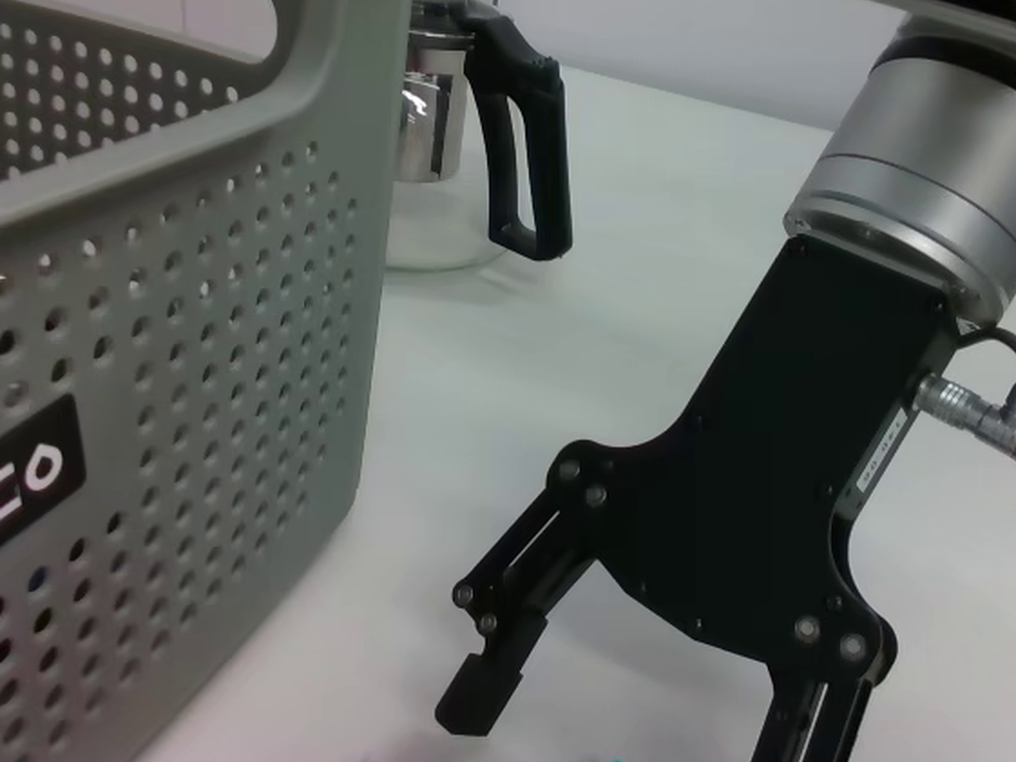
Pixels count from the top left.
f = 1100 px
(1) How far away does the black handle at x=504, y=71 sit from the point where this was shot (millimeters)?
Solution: Approx. 476 mm
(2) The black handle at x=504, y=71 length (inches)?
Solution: Approx. 4.3 in
